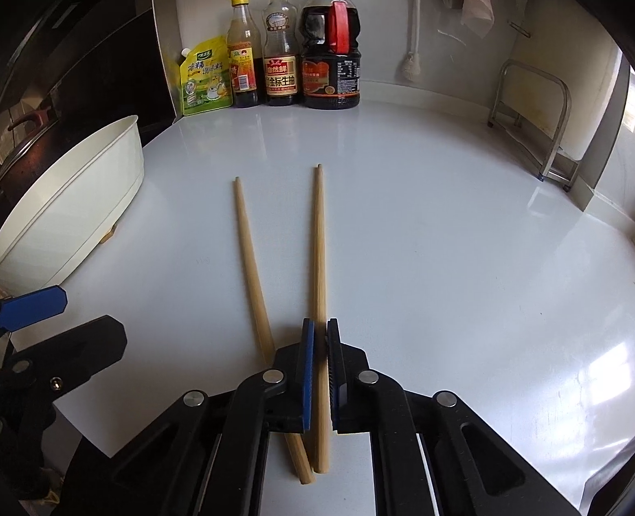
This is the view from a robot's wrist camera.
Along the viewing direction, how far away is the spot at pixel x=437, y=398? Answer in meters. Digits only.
0.063
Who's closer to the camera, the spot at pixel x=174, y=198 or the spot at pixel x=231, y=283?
spot at pixel x=231, y=283
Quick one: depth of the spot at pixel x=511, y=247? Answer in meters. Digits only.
0.166
